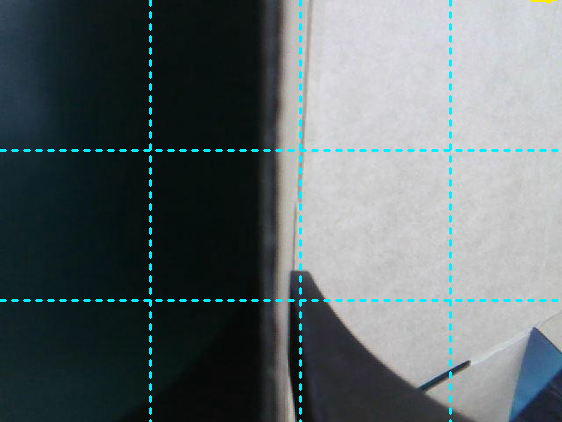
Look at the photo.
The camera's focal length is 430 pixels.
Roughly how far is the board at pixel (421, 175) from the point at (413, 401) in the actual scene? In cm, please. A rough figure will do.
13
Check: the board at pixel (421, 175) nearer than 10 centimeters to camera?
No.
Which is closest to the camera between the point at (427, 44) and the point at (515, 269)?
point at (427, 44)
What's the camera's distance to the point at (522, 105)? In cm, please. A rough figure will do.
21
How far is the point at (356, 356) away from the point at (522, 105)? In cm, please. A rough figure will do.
18
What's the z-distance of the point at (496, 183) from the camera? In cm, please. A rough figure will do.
22
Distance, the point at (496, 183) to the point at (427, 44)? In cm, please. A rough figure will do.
9
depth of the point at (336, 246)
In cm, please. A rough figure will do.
16
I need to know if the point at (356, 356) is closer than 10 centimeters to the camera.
Yes.
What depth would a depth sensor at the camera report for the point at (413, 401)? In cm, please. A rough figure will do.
6
